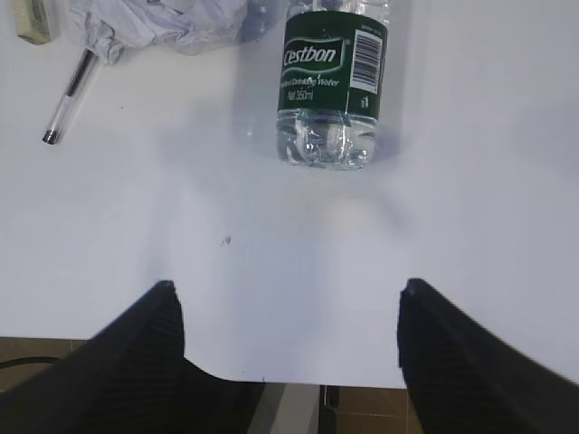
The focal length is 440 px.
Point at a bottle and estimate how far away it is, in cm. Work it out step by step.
Pixel: (330, 81)
Endpoints: (281, 77), (381, 87)
Apparent span = sqrt((381 - 281)^2 + (87 - 77)^2) = 100 px
Physical span: about 5.9 cm
Distance = focal length * physical span / apparent span = 440 * 5.9 / 100 = 26.0 cm
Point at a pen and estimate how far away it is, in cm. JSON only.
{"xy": [71, 100], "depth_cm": 32.5}
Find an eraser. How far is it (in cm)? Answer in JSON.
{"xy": [32, 19], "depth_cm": 30.9}
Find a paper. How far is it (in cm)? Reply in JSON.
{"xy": [163, 23], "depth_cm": 27.0}
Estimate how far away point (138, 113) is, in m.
0.320
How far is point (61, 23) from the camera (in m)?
0.327
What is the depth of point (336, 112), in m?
0.245
